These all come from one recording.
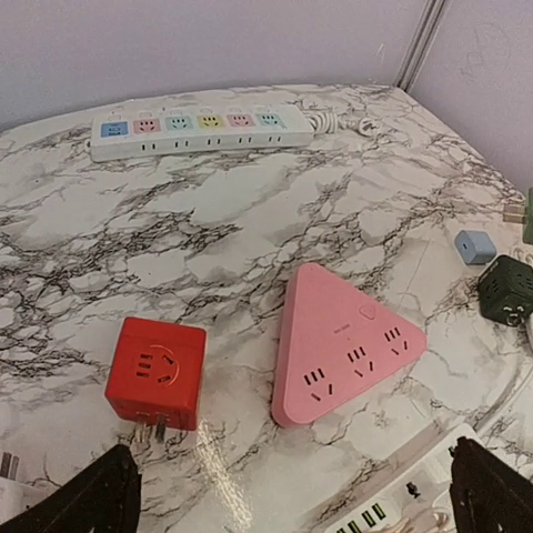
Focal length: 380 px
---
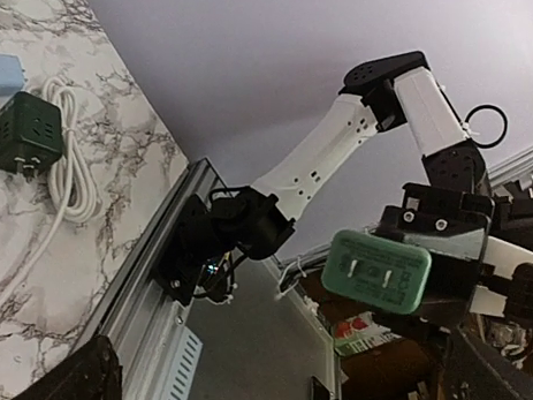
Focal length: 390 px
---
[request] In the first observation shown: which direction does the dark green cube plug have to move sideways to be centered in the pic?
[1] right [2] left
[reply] 2
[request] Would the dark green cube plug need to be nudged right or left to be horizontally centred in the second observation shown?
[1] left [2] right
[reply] 2
